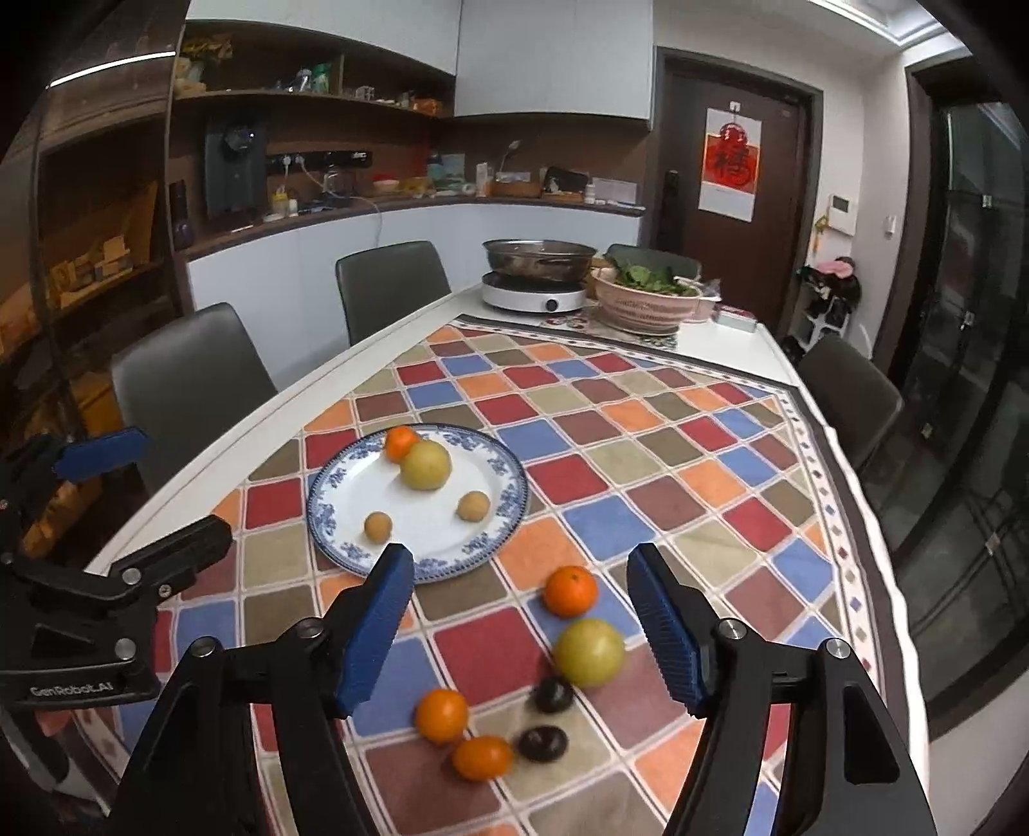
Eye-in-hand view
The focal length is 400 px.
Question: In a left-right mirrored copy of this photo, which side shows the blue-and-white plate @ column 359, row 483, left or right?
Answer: right

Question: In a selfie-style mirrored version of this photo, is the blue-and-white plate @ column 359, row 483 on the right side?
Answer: yes

